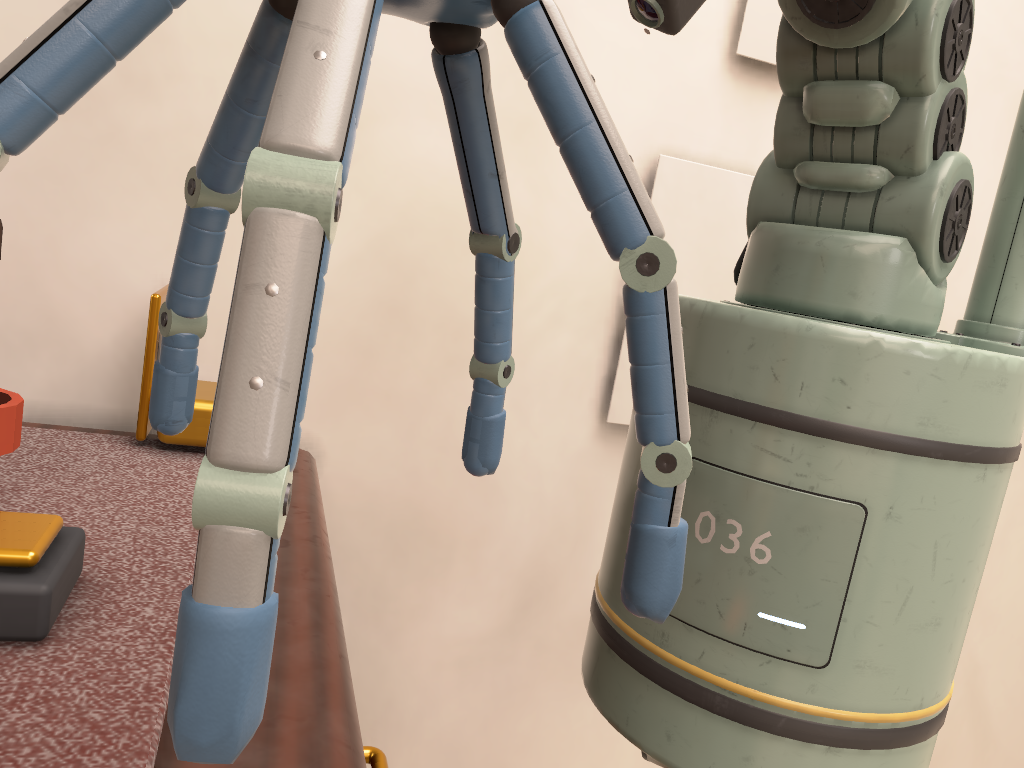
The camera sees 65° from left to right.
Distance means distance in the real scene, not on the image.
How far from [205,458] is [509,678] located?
160.0 centimetres

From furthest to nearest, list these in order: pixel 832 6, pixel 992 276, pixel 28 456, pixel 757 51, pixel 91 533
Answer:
pixel 757 51, pixel 28 456, pixel 91 533, pixel 992 276, pixel 832 6

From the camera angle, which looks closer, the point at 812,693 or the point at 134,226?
the point at 812,693

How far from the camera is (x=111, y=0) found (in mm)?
174

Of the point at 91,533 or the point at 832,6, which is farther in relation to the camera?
the point at 91,533

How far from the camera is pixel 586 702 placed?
1675 mm

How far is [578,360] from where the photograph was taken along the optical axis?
1.520 m

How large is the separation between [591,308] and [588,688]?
925 millimetres

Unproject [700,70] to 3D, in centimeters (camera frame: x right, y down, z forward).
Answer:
(34.4, -57.2, 147.4)

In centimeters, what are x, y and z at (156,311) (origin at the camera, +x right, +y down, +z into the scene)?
(-48.7, -9.9, 110.6)

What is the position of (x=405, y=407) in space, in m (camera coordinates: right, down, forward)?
(-0.191, 0.042, 1.445)

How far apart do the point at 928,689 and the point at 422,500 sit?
1.025 m

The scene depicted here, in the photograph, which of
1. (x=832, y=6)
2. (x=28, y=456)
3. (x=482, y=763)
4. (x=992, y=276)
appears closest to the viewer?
(x=832, y=6)

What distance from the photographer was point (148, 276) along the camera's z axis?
1.286 metres

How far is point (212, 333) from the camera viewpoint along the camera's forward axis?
1.330 metres

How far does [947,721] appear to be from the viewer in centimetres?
197.8

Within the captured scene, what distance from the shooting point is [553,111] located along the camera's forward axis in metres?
0.192

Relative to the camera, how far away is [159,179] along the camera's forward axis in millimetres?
1263

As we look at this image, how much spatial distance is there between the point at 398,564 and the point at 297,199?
1.433 metres

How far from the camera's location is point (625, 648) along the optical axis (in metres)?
0.623

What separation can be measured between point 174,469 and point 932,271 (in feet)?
3.006

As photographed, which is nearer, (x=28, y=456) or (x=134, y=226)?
(x=28, y=456)

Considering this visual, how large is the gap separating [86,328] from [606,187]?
1.290 meters
